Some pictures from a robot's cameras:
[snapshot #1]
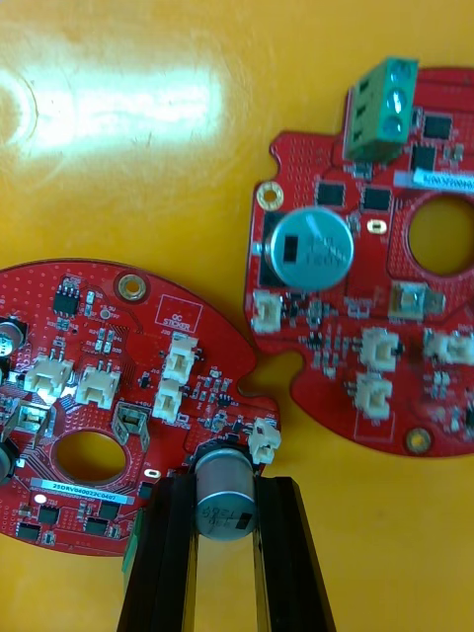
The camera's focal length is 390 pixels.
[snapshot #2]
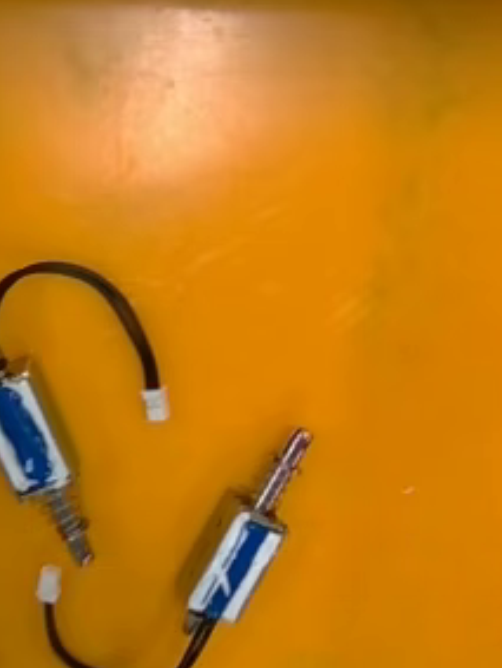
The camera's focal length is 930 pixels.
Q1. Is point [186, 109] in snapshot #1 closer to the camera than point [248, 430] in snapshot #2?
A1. yes

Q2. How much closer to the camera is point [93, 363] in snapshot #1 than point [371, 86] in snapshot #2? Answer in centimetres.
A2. 13

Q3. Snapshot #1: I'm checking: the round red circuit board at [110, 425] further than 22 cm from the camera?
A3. no

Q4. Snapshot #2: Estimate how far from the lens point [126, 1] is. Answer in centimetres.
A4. 21

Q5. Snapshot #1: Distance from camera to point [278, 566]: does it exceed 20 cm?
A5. no

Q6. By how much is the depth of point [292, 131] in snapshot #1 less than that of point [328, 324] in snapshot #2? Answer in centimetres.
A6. 15

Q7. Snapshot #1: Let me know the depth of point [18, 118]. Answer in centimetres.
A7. 9

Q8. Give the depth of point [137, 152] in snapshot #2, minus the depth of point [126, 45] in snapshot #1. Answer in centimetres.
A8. 13

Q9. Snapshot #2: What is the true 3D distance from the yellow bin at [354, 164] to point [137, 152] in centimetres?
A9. 5

